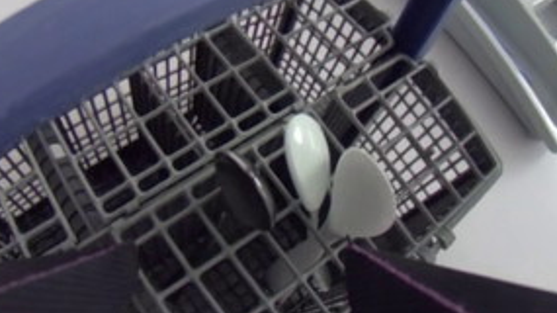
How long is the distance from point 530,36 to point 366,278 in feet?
1.246

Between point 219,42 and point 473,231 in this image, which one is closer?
point 219,42

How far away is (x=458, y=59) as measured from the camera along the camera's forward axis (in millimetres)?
371

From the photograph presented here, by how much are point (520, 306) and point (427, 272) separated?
24mm

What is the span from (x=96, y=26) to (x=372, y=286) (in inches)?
2.95

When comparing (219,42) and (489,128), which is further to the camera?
(489,128)

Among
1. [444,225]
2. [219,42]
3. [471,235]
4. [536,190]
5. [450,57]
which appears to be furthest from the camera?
[450,57]

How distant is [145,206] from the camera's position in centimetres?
14.8

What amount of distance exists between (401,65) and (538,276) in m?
0.229

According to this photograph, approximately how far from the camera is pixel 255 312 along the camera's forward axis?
5.45 inches

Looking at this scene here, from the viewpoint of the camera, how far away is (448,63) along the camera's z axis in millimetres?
367

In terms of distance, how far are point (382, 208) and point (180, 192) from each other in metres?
0.068

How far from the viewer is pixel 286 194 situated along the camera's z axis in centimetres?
16.0

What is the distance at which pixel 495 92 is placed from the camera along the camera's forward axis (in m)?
0.365

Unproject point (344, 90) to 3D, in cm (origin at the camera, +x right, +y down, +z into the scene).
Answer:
(2.8, -2.7, 18.0)

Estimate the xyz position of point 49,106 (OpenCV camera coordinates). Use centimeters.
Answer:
(-3.5, -0.7, 6.0)

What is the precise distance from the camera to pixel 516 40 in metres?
0.382

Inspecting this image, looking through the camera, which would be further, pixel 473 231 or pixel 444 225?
pixel 473 231

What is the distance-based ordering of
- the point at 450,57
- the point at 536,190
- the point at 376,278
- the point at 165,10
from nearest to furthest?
the point at 165,10, the point at 376,278, the point at 536,190, the point at 450,57

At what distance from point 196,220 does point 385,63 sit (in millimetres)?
106

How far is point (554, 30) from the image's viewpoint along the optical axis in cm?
42.2

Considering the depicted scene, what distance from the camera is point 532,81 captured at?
382 mm

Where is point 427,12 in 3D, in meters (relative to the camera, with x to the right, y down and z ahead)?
(0.062, -0.059, 0.170)
